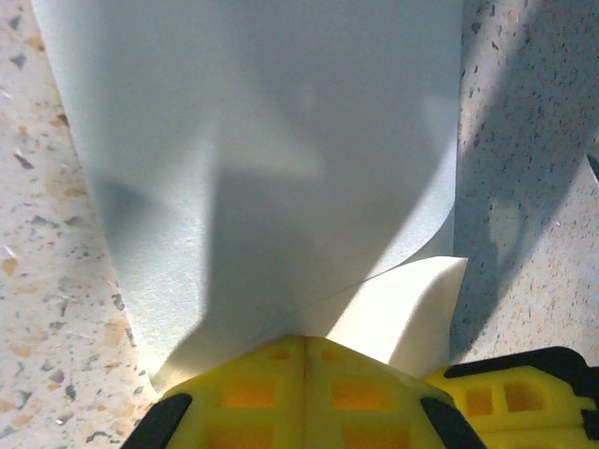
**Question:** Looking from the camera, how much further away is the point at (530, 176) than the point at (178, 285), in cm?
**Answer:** around 7.4 centimeters

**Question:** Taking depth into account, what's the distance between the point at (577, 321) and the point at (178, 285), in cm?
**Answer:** around 24.3 centimeters

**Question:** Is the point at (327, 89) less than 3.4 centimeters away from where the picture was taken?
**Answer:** no

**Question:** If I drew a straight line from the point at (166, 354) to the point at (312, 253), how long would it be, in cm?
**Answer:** around 3.9 centimeters

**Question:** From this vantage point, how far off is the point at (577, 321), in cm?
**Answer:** around 21.6 centimeters

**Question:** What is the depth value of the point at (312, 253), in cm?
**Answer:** around 9.0 centimeters

